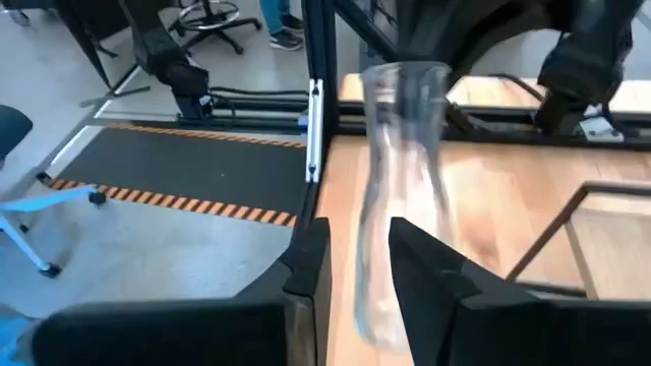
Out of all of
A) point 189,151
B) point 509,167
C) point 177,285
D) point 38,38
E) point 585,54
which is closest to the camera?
point 585,54

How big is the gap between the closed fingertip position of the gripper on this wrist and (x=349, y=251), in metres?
0.320

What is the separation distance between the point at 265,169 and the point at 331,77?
1131 mm

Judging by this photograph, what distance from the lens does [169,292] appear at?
1212mm

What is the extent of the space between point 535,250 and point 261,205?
1.216m

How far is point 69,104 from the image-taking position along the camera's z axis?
2.010 meters

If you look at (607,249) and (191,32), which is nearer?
(607,249)

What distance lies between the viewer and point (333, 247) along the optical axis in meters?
0.427

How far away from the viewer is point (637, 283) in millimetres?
228

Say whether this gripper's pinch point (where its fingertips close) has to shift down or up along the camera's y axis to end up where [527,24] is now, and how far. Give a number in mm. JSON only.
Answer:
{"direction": "up", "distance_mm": 98}

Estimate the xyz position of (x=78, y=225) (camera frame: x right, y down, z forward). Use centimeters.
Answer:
(-107.6, 19.8, 142.8)

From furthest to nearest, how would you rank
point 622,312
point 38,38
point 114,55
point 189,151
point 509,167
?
1. point 38,38
2. point 114,55
3. point 189,151
4. point 509,167
5. point 622,312

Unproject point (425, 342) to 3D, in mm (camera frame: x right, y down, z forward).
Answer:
(22, 36, 72)

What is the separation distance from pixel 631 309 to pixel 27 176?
2.162 meters

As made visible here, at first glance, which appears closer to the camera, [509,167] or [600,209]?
[600,209]

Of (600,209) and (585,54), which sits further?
(585,54)

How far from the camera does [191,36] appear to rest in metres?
2.365

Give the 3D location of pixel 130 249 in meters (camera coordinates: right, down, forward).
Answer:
(-0.795, 0.286, 1.341)

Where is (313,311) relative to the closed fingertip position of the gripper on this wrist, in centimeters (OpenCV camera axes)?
(-1.3, 0.8, -4.2)

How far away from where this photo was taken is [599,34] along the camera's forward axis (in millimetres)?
391

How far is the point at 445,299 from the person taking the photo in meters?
0.061

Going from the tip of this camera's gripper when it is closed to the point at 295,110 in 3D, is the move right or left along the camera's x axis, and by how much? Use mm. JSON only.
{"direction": "left", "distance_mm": 62}

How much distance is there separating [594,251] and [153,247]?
4.708 ft

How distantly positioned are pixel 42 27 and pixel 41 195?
2.273 metres

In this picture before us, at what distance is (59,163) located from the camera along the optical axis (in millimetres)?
1687

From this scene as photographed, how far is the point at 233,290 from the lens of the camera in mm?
1200

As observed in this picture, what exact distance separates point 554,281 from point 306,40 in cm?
42.7
